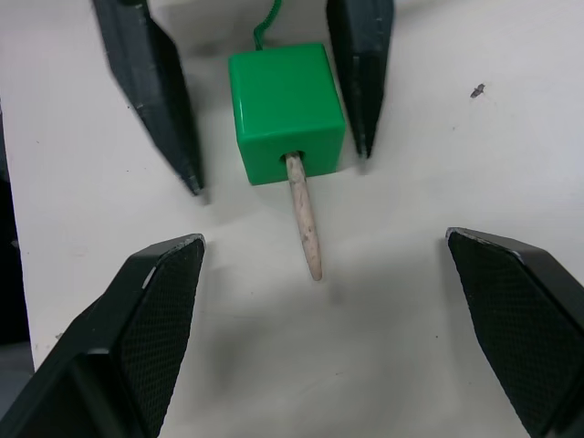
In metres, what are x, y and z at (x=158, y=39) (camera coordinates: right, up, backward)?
(-0.037, 0.049, -0.099)

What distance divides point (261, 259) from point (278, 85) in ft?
0.167

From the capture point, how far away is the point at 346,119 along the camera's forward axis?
0.389ft

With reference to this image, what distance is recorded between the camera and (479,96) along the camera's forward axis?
0.415ft

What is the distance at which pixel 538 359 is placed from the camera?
0.066m

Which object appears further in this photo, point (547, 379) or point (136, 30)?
point (136, 30)

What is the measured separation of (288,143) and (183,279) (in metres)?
0.044

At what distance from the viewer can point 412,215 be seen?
111 millimetres

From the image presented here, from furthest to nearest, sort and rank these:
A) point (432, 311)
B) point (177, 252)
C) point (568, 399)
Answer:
point (432, 311)
point (177, 252)
point (568, 399)

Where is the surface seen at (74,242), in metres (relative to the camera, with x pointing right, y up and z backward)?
(-0.069, -0.008, -0.113)

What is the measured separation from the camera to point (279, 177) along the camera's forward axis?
11.4cm

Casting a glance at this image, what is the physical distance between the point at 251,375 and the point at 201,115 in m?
0.086

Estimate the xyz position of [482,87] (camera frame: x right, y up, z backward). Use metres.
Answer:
(0.069, 0.046, -0.128)

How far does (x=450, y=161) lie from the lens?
11.7 cm

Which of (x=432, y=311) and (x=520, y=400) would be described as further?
(x=432, y=311)

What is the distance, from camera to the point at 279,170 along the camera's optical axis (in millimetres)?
109

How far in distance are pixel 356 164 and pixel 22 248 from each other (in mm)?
111

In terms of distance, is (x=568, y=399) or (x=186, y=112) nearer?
(x=568, y=399)

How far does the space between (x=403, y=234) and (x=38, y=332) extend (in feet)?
0.369

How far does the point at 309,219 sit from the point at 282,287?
0.023 m

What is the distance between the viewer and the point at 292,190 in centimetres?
10.3

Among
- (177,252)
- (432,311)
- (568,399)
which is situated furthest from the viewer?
(432,311)

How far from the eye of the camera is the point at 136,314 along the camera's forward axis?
0.200 ft
